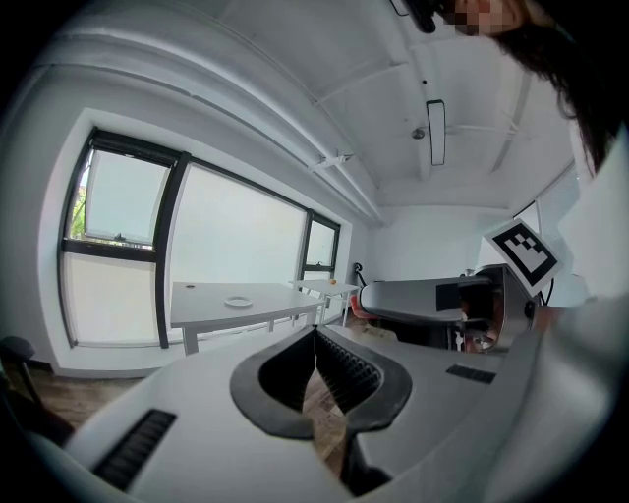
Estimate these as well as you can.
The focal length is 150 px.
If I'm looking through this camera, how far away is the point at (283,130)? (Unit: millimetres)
870 millimetres.
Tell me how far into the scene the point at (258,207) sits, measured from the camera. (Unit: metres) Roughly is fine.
1.32 metres.
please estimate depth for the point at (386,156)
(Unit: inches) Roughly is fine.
78 inches.
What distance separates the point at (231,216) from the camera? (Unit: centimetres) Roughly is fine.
113 centimetres.
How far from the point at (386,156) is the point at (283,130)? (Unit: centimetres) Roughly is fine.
186 centimetres.
